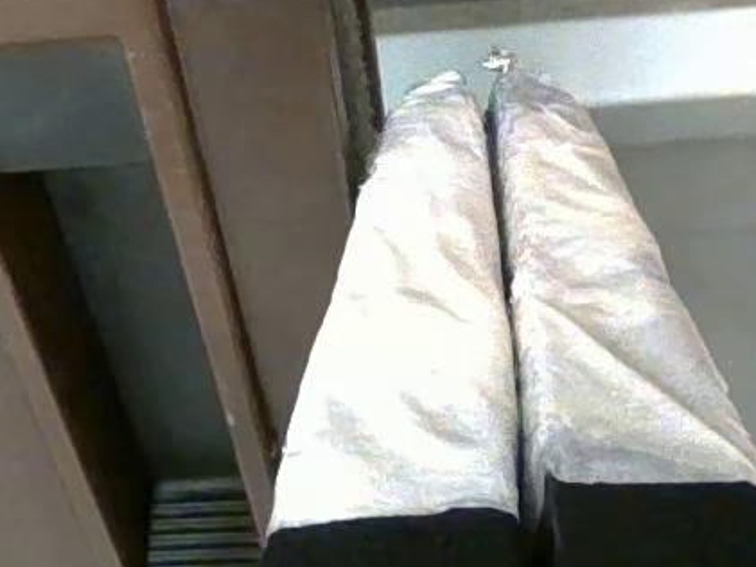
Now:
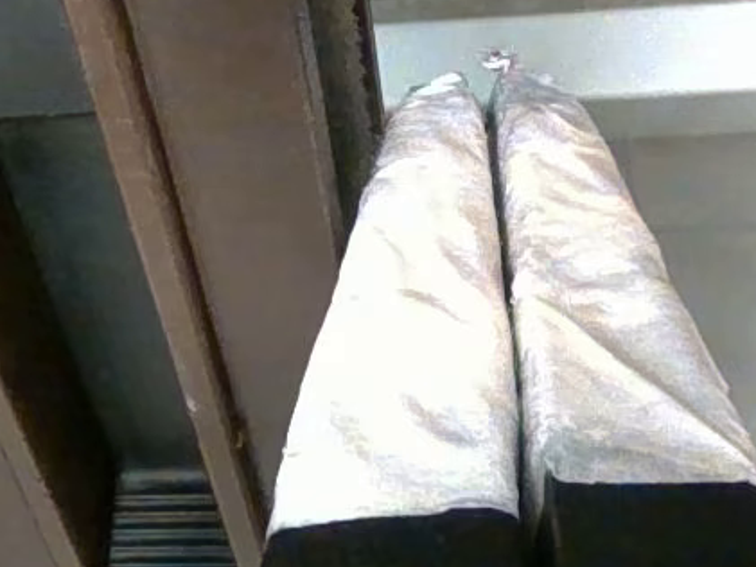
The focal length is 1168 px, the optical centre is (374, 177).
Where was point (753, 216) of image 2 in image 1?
[691, 221]
